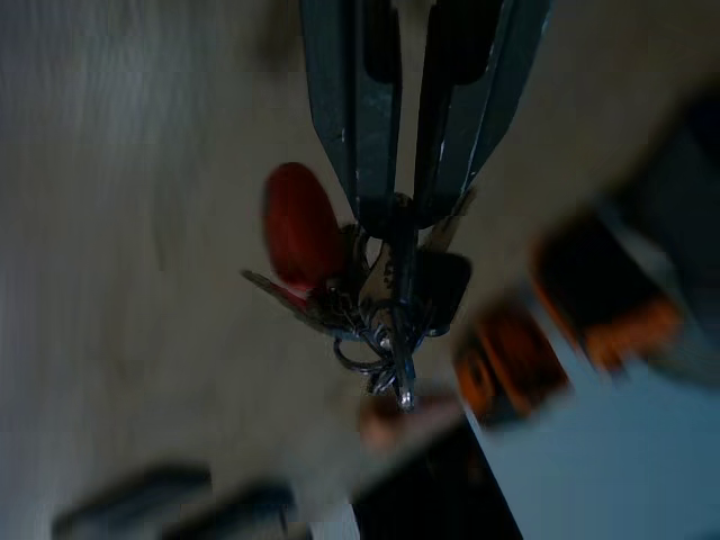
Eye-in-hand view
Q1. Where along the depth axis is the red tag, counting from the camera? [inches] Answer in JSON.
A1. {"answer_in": 4.4}

